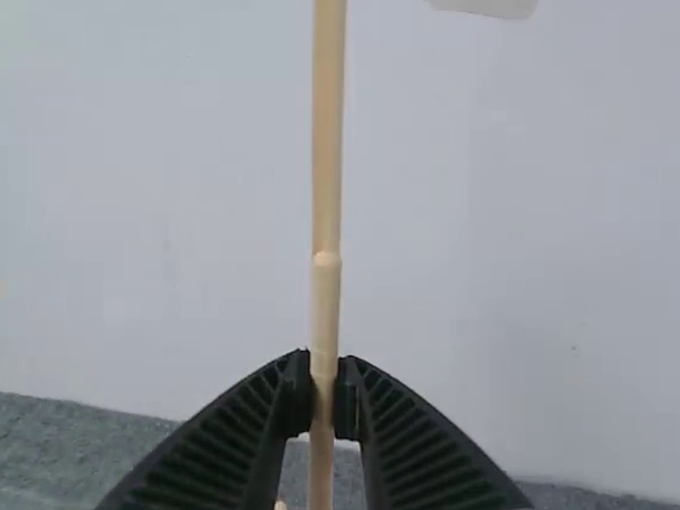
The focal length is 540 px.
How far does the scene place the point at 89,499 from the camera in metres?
0.397

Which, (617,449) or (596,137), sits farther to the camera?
(617,449)

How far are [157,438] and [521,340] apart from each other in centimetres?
29.8

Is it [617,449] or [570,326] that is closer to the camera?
[570,326]

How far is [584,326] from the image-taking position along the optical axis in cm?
35.4

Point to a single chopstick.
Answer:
[327, 153]

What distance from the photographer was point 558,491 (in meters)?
0.411

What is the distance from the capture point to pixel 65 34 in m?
0.325

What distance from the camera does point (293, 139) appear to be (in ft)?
1.078

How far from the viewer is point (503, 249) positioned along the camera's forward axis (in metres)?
0.338

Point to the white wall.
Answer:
(569,272)

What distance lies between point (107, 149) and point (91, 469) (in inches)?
9.56

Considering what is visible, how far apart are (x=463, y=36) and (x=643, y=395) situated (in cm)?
27.7

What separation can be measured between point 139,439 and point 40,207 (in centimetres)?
19.7

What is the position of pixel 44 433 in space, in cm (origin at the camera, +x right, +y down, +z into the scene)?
(-23.7, 14.4, 44.7)

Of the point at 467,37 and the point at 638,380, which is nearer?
the point at 467,37

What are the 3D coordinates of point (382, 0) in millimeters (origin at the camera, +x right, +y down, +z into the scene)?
(22, -133, 284)

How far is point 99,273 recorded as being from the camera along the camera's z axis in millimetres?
407

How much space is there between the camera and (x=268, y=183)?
0.346m
